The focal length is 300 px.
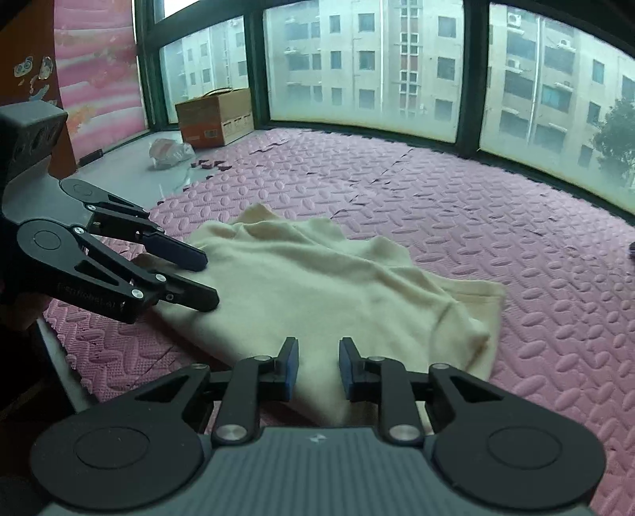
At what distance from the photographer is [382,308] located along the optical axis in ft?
0.647

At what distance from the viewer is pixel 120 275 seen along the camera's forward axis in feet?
0.471

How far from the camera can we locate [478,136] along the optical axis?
542 millimetres

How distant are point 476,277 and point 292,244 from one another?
0.582 ft

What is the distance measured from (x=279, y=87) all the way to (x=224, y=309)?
2.642 ft

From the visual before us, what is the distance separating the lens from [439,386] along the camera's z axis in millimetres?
73

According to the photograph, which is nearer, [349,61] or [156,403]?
[156,403]

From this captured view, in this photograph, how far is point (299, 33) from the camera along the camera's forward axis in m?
0.612

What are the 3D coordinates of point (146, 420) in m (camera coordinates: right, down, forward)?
(-0.039, 0.033, 0.052)

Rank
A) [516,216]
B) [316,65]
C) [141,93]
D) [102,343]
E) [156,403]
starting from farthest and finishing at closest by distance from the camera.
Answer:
[141,93] → [316,65] → [516,216] → [102,343] → [156,403]

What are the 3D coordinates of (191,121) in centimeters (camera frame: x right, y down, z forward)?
(-34.1, -41.5, 67.4)

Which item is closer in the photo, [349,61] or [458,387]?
[458,387]

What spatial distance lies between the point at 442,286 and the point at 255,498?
0.731ft

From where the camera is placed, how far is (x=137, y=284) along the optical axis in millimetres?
149

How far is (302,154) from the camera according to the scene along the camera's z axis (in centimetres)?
54.5

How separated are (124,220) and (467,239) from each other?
0.339 m

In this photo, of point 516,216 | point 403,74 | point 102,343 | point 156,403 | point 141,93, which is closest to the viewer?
point 156,403

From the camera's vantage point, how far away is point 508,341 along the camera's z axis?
0.193 m

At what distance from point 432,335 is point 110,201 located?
0.871 feet

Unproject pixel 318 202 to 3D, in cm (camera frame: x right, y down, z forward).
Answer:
(0.2, -9.4, 37.9)

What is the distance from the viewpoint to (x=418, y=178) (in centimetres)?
44.7

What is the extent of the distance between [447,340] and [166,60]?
1.382 meters

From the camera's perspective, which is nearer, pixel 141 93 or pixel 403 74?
pixel 403 74
